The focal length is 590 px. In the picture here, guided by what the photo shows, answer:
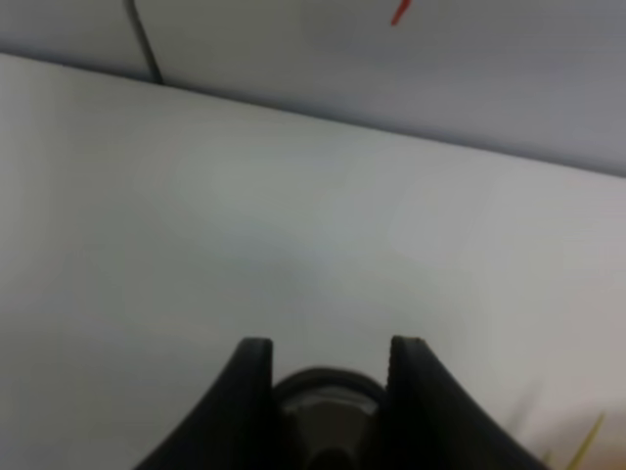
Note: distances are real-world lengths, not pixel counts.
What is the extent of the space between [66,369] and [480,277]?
0.13 meters

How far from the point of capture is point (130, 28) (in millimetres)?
193

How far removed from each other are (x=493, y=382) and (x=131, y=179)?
0.443ft

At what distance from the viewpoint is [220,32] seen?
18.7cm

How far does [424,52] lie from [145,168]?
9.9 cm

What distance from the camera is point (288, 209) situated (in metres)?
0.20

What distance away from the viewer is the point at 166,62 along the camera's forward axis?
0.688 feet

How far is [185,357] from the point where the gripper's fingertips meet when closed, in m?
0.08

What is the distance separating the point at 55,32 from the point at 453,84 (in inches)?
5.31

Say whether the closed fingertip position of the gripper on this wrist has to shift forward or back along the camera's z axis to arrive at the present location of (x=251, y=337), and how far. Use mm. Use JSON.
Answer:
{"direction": "forward", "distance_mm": 66}

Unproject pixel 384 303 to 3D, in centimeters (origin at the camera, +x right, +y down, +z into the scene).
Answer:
(2.4, 2.1, 19.2)

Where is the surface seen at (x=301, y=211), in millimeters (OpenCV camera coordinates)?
(-3, -9, 200)

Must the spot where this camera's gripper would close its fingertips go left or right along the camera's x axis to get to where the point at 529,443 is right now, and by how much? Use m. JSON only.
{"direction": "right", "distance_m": 0.063}

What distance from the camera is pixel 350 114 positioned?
0.726ft

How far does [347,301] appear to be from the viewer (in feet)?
0.63

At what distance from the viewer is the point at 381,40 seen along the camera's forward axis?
178 millimetres

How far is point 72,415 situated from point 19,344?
2.8 centimetres

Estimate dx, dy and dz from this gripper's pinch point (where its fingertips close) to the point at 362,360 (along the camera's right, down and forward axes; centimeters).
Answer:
(1.2, 0.8, 6.6)

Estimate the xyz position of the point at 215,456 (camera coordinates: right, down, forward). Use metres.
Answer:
(-0.012, 0.028, 0.077)

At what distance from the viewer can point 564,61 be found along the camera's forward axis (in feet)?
0.58

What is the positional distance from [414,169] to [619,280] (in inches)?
3.10

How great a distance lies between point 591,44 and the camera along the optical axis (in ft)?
0.55
